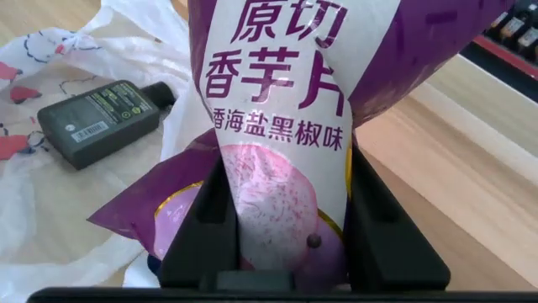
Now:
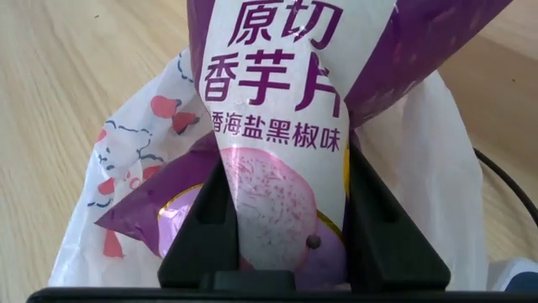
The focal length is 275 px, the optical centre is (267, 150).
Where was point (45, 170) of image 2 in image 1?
out of view
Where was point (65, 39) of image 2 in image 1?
out of view
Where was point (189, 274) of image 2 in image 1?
on the gripper
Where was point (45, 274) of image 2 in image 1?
out of view
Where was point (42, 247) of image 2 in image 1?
out of view
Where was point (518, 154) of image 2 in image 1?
hidden
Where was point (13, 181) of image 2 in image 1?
out of view
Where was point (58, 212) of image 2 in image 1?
out of view
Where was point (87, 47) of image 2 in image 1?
out of view
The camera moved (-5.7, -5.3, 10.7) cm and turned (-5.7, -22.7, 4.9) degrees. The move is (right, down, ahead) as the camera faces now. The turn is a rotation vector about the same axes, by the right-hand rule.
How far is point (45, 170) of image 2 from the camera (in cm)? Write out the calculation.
Match in image 1: out of view, so can't triangulate
Depth by eye ≈ 26.7 cm
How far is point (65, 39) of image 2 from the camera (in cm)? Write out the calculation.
Match in image 1: out of view, so can't triangulate
Depth by eye ≈ 37.9 cm
